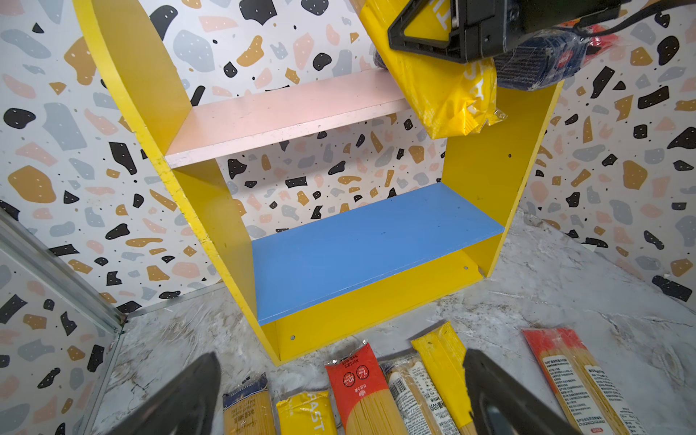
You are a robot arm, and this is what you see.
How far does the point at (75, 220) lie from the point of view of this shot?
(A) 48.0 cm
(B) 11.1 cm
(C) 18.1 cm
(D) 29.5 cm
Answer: A
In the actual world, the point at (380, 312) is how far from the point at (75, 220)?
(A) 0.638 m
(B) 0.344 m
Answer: A
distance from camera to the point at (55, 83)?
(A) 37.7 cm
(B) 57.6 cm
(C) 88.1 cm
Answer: A
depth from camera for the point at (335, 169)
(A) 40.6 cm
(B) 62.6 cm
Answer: B
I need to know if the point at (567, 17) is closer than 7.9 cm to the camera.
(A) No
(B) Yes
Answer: A
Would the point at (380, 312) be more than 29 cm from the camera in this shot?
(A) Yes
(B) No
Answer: A
